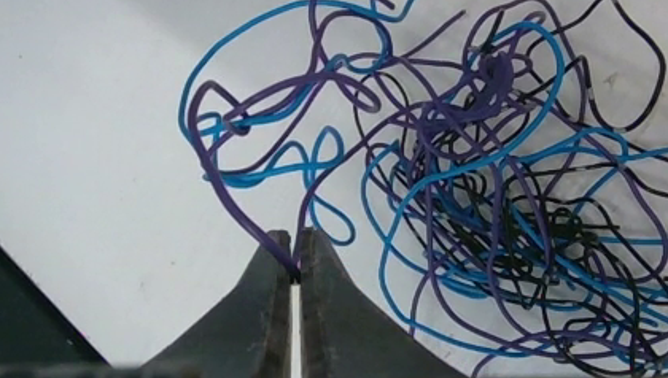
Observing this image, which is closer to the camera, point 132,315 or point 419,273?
point 419,273

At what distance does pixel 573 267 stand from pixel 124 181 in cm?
21.2

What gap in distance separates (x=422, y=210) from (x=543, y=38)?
0.080 meters

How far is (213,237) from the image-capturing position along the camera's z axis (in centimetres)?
31.7

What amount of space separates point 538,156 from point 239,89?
13.6 cm

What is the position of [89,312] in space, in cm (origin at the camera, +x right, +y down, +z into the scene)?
(-12.5, 6.3, 34.7)

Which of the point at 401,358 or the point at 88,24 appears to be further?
the point at 88,24

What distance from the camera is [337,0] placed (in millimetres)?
294

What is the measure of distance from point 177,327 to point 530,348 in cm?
16.1

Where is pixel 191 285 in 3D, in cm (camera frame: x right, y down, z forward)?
(-6.7, 4.5, 32.2)

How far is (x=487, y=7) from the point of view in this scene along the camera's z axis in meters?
0.269

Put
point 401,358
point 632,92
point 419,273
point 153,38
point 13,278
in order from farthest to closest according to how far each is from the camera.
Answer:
point 13,278 → point 153,38 → point 419,273 → point 632,92 → point 401,358

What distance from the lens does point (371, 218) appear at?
0.937 feet

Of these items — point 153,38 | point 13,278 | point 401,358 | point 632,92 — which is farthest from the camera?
point 13,278

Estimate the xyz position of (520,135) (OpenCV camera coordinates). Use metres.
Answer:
(0.068, -0.020, 0.254)

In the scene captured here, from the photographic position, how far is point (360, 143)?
0.289 metres

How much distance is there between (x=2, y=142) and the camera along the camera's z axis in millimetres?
375

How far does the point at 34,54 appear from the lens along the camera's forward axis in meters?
0.367

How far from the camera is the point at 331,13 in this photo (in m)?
0.295

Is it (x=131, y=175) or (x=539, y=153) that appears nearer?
(x=539, y=153)

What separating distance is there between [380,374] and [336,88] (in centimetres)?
22.7

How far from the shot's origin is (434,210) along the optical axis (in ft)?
0.896

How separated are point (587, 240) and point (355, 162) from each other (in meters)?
0.095
